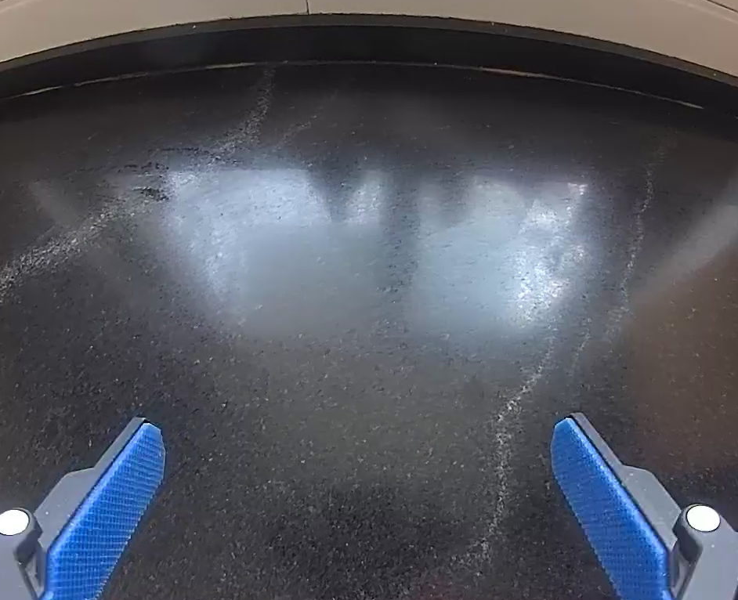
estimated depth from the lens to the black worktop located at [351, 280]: 0.293 m.
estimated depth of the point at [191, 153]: 0.338 m.
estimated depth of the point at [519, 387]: 0.266 m.
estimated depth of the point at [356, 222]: 0.312 m.
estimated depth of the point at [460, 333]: 0.280 m.
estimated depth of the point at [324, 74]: 0.375 m.
